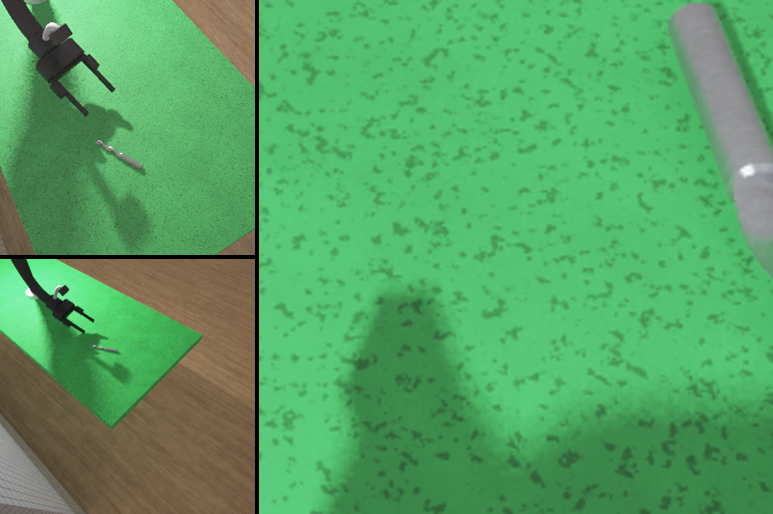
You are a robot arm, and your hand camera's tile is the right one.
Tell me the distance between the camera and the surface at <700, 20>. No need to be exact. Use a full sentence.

The surface at <700, 20> has a depth from the camera of 27 cm.

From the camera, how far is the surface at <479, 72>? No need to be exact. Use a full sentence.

The distance between the camera and the surface at <479, 72> comes out to 27 cm.

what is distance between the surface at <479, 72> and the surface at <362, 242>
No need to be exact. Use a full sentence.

A string stretched from the surface at <479, 72> to the surface at <362, 242> would measure 5 cm.

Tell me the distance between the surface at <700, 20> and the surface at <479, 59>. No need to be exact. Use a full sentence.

Taking depth into account, the surface at <700, 20> and the surface at <479, 59> are 5 cm apart.

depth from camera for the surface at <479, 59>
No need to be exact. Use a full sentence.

The depth at the surface at <479, 59> is 27 cm.

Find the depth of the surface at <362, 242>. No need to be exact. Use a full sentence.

From the lens, the surface at <362, 242> is about 24 cm away.

